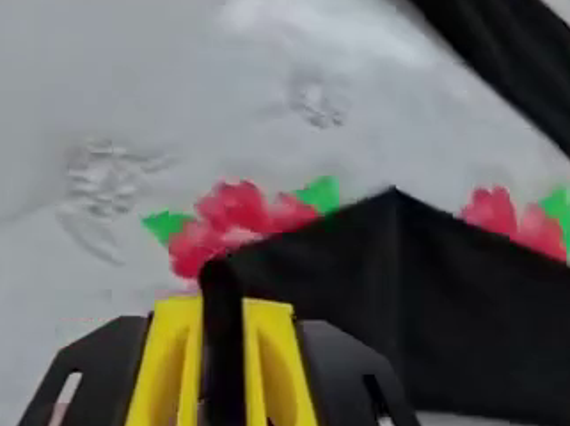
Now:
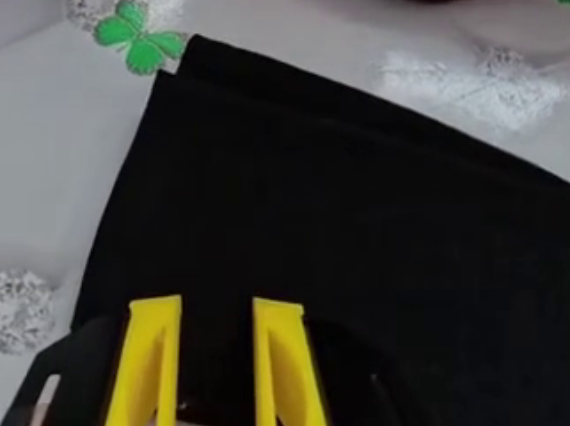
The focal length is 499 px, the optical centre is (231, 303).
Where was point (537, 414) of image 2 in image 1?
[478, 62]
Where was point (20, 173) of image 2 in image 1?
out of view
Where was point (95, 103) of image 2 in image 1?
out of view
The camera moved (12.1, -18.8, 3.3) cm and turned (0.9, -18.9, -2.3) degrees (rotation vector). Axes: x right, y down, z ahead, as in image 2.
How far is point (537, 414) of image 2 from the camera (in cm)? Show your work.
In image 1: (478, 62)
Lens distortion: too large to triangulate
Depth ≈ 17.8 cm
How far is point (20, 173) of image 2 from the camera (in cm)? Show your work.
In image 1: out of view, so can't triangulate
Depth ≈ 19.2 cm
